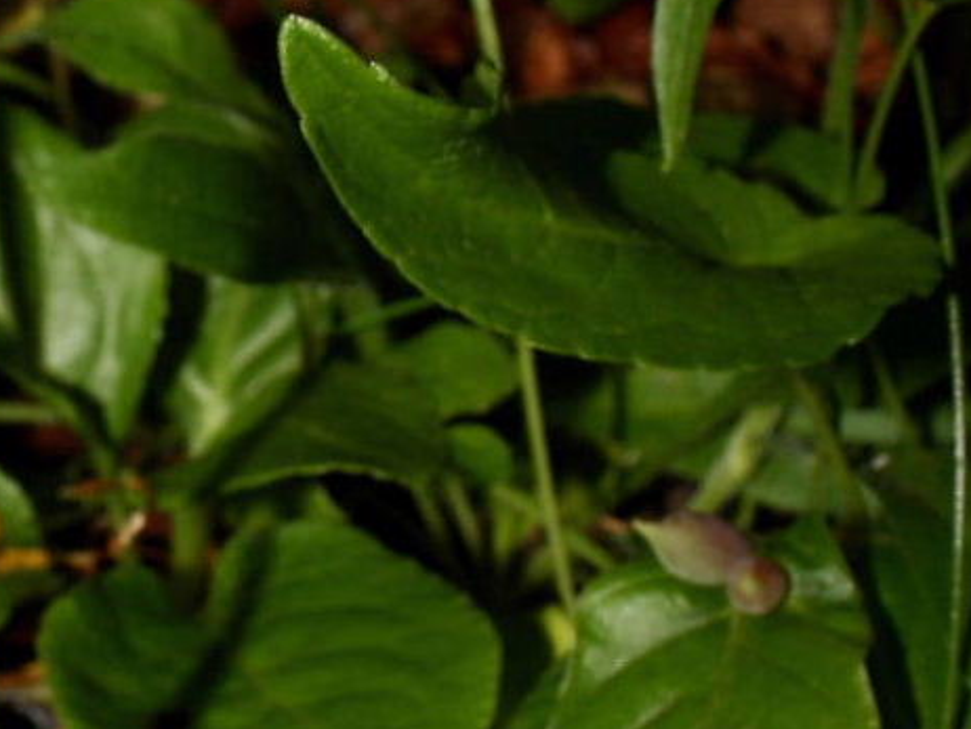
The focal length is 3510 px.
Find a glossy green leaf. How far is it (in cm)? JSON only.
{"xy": [591, 223], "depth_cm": 27.5}
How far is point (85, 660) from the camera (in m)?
0.309
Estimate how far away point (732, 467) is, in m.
0.324
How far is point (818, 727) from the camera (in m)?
0.277
